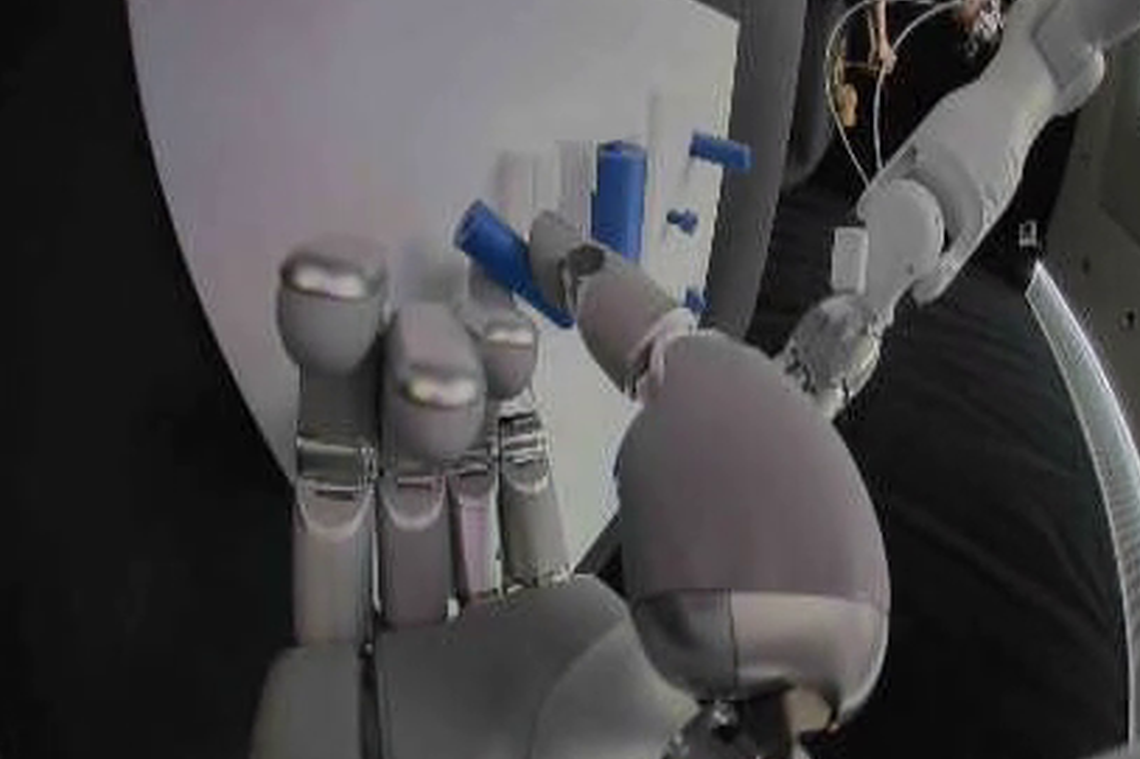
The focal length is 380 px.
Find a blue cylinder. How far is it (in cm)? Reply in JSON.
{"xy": [620, 166], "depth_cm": 15.7}
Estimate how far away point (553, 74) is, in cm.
14.3
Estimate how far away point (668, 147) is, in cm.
23.0
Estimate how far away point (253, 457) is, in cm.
10.4
